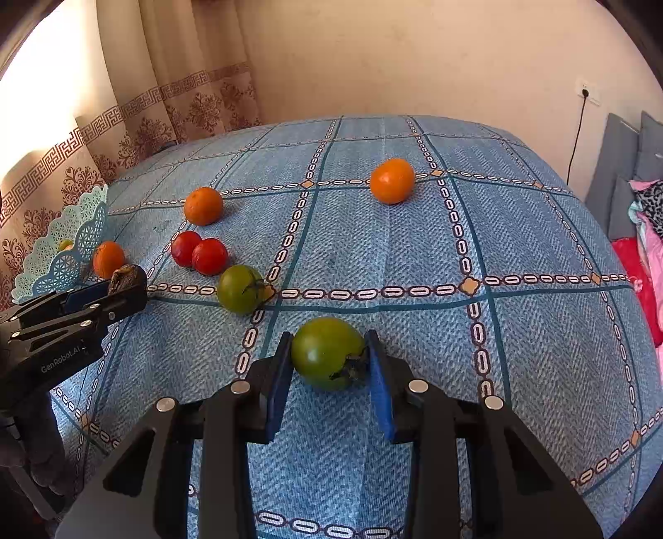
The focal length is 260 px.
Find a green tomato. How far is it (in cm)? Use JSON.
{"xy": [323, 343], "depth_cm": 10.0}
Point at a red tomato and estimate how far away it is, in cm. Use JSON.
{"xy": [210, 253], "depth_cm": 16.7}
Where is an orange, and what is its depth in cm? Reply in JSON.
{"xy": [392, 180], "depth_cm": 18.3}
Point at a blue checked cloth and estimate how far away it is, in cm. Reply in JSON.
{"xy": [491, 281], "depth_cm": 13.4}
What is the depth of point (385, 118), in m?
0.39
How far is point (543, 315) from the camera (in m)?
0.11
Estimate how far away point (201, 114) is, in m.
0.63
